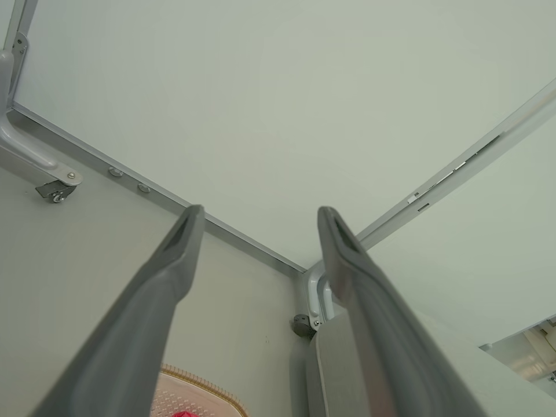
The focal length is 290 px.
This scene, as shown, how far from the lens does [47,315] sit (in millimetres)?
436

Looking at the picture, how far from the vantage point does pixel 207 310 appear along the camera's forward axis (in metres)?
0.663

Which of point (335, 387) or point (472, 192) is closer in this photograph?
point (335, 387)

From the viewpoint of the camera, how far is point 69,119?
58.3cm

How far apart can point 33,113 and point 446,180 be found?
1007 mm

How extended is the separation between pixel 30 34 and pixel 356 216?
849 mm

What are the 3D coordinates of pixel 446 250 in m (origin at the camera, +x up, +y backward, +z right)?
(-0.128, -0.910, 0.511)

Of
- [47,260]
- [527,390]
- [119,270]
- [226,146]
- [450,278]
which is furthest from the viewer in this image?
[450,278]

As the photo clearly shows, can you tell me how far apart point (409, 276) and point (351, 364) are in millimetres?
487

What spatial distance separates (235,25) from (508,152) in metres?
0.697

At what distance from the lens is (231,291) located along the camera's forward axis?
752 millimetres

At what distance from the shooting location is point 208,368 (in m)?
0.575

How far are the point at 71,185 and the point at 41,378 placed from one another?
34.9 cm

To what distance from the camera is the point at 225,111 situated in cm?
60.6

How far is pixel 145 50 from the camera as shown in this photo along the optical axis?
518 millimetres

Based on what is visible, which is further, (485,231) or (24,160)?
(485,231)

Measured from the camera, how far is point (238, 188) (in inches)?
28.82

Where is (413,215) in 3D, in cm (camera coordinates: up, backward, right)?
(-1.8, -82.5, 37.4)

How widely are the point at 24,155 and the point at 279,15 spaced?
1.820ft

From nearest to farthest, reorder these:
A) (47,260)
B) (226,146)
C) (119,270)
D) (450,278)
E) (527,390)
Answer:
(47,260) < (119,270) < (226,146) < (527,390) < (450,278)

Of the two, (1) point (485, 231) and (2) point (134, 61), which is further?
(1) point (485, 231)

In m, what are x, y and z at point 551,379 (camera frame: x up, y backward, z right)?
(-1.561, -2.685, 2.500)

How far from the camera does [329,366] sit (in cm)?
62.7
